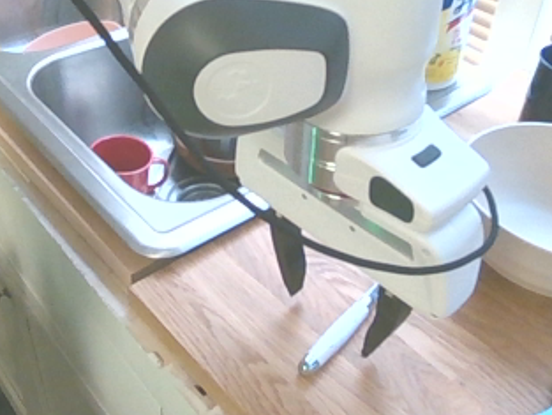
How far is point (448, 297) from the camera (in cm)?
42.4
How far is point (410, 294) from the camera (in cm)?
44.9
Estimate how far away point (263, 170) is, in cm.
52.7
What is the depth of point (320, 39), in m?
0.346
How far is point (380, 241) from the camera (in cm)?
45.2
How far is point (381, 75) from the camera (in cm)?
38.2
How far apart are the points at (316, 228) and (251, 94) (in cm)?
17.9
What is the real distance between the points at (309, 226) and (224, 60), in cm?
20.6
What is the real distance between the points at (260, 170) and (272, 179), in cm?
1.4
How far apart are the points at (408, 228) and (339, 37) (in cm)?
13.1
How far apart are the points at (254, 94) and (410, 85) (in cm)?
10.1
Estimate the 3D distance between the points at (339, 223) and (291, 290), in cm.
13.2
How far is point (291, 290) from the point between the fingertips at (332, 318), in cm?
4.1
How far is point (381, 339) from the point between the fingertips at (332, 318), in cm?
6.1
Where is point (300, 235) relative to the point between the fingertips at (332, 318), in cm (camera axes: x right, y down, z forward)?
-2.8, -7.0, -1.3
